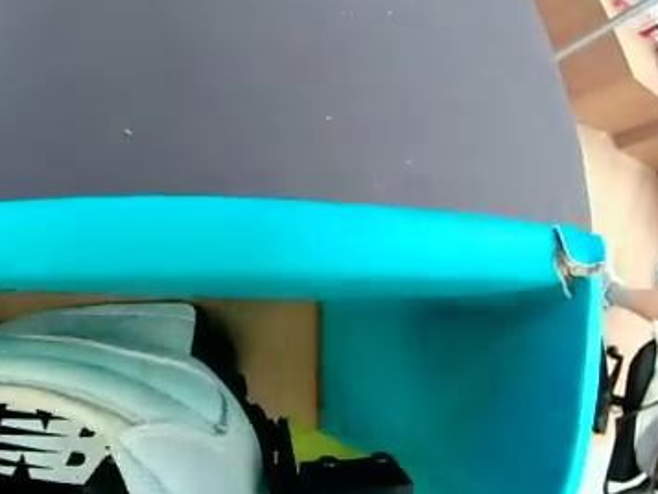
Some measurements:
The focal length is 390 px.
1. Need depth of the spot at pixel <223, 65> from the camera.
0.180 m
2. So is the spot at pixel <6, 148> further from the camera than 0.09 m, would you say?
yes
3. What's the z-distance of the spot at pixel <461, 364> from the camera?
0.078 m
